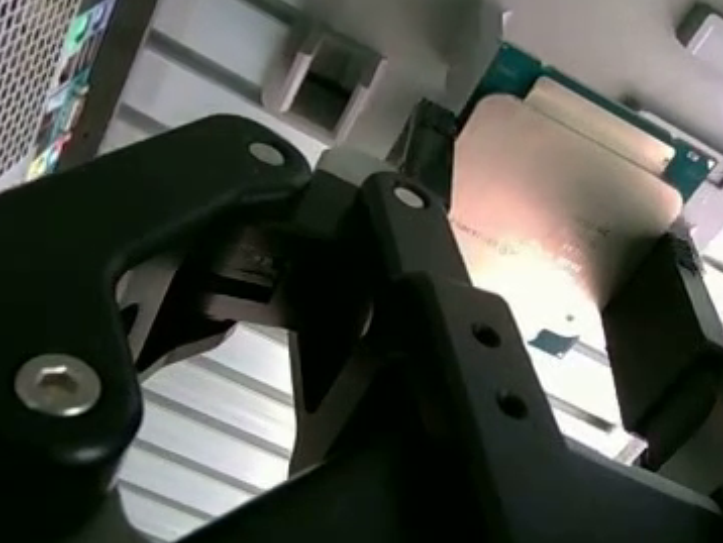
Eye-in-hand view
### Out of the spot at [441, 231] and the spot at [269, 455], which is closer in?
spot at [441, 231]

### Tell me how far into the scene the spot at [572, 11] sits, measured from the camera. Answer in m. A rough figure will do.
0.32

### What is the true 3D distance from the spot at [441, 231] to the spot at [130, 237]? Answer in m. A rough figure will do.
0.04

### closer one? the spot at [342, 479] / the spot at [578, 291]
spot at [342, 479]

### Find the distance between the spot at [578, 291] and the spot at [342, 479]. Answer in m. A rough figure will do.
0.09

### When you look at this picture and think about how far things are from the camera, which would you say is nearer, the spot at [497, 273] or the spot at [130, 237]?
spot at [130, 237]

